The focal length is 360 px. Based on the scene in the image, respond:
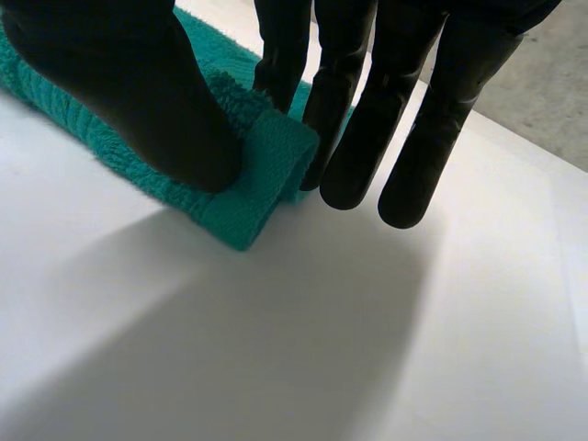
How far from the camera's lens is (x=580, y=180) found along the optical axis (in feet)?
1.488

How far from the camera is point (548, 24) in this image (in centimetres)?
46.4

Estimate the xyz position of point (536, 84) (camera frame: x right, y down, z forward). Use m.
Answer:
(0.337, -0.184, 0.493)

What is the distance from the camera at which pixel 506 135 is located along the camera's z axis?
505 mm

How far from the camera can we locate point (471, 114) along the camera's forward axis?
52.3 centimetres

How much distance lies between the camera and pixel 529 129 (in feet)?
1.686

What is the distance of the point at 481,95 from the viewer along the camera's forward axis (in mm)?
530

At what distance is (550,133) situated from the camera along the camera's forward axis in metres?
0.503

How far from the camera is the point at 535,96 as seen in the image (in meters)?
0.498

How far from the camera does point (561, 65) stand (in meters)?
0.472
